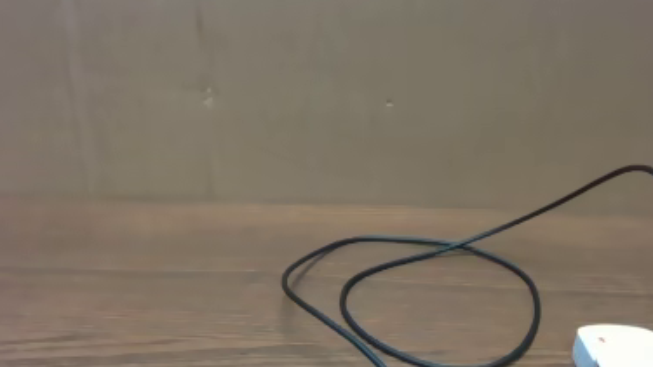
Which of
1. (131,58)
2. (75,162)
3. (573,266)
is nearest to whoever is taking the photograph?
(573,266)

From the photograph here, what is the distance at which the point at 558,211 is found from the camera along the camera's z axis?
0.62 meters

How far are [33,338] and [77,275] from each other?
91 mm

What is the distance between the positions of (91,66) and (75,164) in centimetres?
11.4

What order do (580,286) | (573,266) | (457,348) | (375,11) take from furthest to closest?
(375,11) → (573,266) → (580,286) → (457,348)

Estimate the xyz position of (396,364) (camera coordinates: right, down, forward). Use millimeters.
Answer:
(48, 125, 379)

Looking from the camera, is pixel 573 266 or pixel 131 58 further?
pixel 131 58

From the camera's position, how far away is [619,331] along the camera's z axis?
0.37 metres

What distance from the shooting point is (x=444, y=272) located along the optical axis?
492 millimetres

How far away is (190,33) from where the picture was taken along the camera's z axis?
1.936 feet

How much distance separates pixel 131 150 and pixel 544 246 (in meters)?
0.45

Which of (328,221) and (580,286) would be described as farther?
(328,221)

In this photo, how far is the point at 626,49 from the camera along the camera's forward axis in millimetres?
557

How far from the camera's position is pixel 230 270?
1.637ft

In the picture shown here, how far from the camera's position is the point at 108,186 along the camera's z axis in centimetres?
65.5

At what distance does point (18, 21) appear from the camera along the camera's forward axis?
60.1 centimetres

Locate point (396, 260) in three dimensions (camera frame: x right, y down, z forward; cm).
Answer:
(6.5, 7.1, 51.6)

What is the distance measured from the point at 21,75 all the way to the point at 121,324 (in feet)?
1.11

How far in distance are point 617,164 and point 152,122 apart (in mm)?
503

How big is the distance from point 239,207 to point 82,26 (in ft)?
0.80

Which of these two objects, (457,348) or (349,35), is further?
(349,35)

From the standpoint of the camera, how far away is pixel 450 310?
44.0 centimetres

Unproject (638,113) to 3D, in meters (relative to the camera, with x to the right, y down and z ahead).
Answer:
(0.323, -0.072, 0.577)
